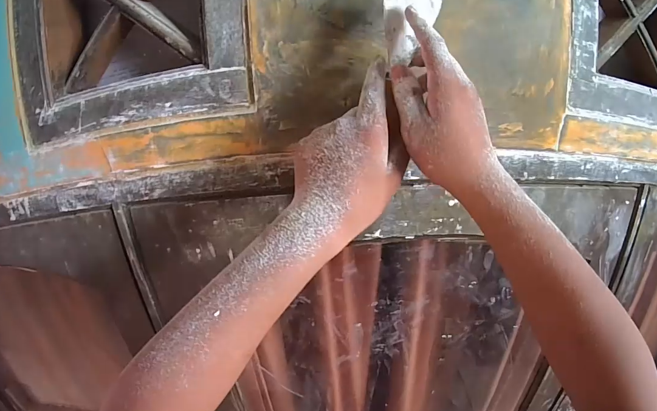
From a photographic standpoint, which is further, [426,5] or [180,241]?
[180,241]

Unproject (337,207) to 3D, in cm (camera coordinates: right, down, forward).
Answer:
(0.7, 0.2, 29.0)

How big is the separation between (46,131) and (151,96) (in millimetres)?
158

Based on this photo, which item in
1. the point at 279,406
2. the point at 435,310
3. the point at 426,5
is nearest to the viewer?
the point at 426,5

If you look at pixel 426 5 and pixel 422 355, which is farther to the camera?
pixel 422 355

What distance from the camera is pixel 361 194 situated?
0.959 feet

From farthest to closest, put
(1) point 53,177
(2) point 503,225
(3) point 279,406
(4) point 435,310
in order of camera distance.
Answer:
(3) point 279,406 → (4) point 435,310 → (1) point 53,177 → (2) point 503,225

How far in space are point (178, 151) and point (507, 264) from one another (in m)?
0.345

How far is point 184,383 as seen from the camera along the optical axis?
23.7 cm

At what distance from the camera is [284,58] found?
1.164ft

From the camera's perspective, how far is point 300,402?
0.869m

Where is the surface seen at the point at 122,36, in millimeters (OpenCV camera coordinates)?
(-260, -227, 393)

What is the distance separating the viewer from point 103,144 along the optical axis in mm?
375

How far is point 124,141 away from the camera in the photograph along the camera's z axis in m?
0.376

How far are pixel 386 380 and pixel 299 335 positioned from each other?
0.267 meters

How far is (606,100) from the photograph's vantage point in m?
0.369

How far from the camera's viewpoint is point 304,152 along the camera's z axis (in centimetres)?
31.3

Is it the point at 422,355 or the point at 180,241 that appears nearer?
the point at 180,241

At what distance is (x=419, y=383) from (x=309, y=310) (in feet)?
1.152

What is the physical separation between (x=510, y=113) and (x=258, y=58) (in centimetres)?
27.7

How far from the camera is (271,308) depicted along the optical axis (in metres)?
0.277

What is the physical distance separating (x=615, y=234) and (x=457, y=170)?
39.7 centimetres

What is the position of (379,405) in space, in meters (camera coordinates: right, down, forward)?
(0.139, 0.529, 0.891)
